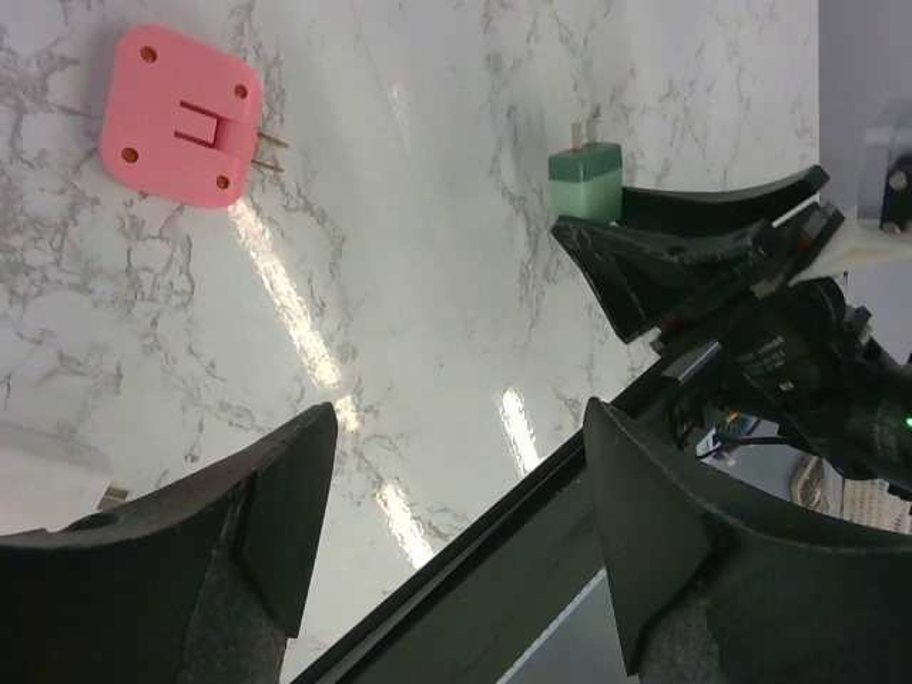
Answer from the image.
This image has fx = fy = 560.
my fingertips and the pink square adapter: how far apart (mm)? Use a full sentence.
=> The separation between the fingertips and the pink square adapter measures 177 millimeters.
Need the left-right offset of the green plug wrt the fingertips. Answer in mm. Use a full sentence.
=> The lateral move that lines the hand up with the green plug is 71 millimeters right.
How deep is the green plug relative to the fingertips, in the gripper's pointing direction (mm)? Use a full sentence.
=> The along-axis distance from the fingertips to the green plug works out to 191 millimeters.
